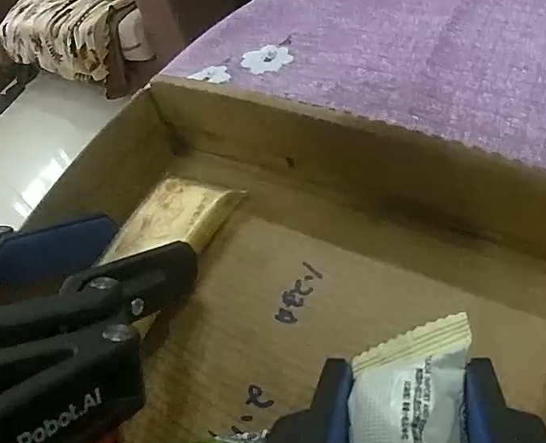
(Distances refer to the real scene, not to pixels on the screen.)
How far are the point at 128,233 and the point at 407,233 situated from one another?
0.342ft

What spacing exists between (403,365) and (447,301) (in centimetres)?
4.4

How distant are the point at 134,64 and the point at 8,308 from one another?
1517mm

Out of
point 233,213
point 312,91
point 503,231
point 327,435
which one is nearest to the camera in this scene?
point 327,435

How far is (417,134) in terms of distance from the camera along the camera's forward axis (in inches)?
5.56

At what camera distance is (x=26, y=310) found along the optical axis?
104 millimetres

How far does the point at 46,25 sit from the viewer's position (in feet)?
5.653

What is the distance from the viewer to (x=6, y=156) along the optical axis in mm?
2016

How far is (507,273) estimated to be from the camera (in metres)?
0.142

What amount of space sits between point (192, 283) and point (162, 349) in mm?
26

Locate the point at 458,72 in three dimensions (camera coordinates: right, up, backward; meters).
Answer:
(0.081, 0.069, -0.205)

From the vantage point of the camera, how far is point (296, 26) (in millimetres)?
263

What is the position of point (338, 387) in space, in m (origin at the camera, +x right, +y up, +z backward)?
(0.013, -0.037, -0.104)

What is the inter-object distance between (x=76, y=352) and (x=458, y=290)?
112 mm

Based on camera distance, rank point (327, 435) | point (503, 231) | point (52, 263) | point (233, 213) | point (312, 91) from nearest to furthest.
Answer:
point (327, 435), point (503, 231), point (52, 263), point (233, 213), point (312, 91)

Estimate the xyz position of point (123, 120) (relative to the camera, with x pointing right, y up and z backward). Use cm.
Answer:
(-6.7, 4.3, -20.7)

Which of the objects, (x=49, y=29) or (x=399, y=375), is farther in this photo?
(x=49, y=29)

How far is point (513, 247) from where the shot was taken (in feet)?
0.470

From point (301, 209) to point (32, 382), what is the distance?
0.122 meters

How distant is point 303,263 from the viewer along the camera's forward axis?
0.170m

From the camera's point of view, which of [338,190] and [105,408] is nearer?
[105,408]

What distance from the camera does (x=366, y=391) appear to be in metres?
0.107

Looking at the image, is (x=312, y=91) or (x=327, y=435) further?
(x=312, y=91)
